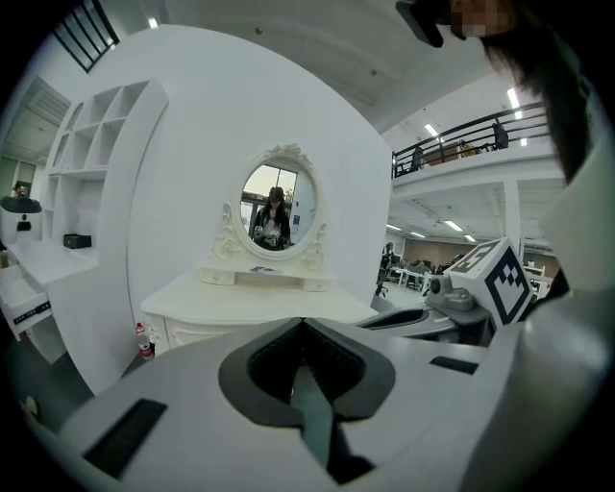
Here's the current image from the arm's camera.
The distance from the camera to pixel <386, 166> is 110.5 centimetres.
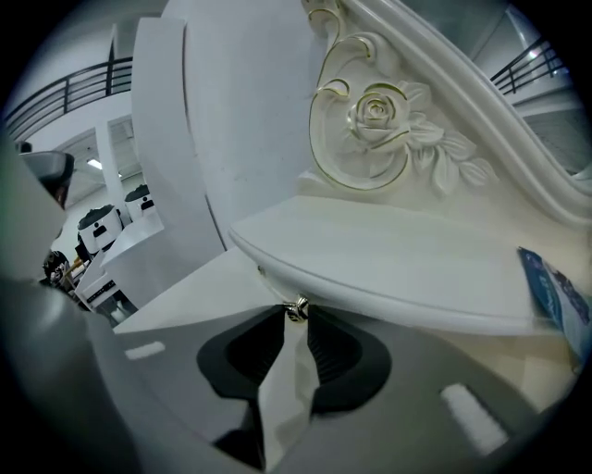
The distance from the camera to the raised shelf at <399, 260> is 7.3 centimetres.
